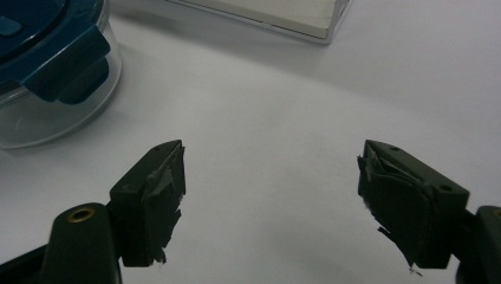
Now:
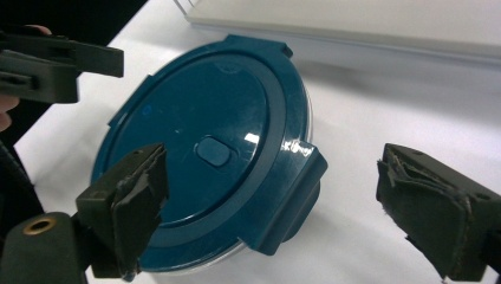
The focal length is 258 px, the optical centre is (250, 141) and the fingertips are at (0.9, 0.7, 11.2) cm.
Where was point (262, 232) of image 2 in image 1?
[32, 73]
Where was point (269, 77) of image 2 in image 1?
out of view
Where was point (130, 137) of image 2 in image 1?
out of view
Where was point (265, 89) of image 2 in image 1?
out of view
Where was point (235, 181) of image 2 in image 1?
[20, 44]
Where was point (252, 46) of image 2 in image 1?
out of view
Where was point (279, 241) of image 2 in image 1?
[57, 94]
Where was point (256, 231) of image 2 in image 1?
[27, 72]
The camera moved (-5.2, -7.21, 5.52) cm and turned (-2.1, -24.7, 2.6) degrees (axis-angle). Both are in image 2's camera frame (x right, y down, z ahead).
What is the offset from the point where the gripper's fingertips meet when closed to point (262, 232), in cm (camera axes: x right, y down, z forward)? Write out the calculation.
In image 1: (32, 73)
Lens distortion: small
Without the rotation = (32, 73) rotated by (2.1, 24.7, -2.6) degrees = (175, 84)
Parallax in y = 84 - 232 = -148 px
Pixels from centre = 84 - 141 = -57 px
Depth = (focal length * move down - pixels from centre * move ahead) / parallax = (258 * (-7.21) - (-57) * 5.52) / (-148) = (-1860.18 - (-314.64)) / (-148) = -1545.54 / (-148) = 10.4 cm
Right of the camera = (x - centre x) * depth / focal length = (262 - 250) * 10.4 / 258 = 0.5 cm
Down from the camera = (y - centre y) * depth / focal length = (232 - 141) * 10.4 / 258 = 3.7 cm
From the fingertips = (right, down, depth) - fingertips = (0.5, 3.7, 10.4) - (0.9, 0.7, 11.2) = (-0.4, 3.0, -0.8) cm
Between the fingers? no
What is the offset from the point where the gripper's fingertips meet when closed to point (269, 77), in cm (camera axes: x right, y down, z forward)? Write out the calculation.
In image 1: out of view, so can't triangulate
Depth by eye: about 14.2 cm
Right of the camera = (x - centre x) * depth / focal length = (269 - 250) * 14.2 / 258 = 1.0 cm
Down from the camera = (y - centre y) * depth / focal length = (77 - 141) * 14.2 / 258 = -3.5 cm
From the fingertips = (right, down, depth) - fingertips = (1.0, -3.5, 14.2) - (0.9, 0.7, 11.2) = (0.1, -4.2, 3.0) cm
Between the fingers? no
